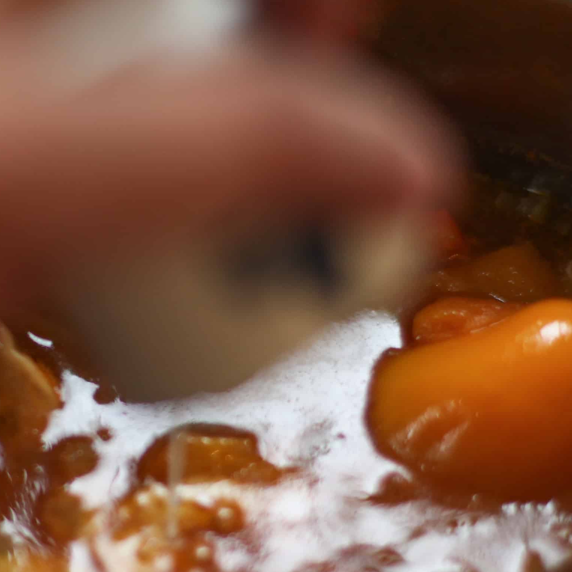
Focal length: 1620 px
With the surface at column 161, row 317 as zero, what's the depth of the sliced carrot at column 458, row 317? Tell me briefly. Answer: Approximately 48 millimetres.
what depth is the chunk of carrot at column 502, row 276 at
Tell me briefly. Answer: Roughly 355 millimetres.
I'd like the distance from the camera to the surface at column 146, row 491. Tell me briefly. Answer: 320 millimetres or so.
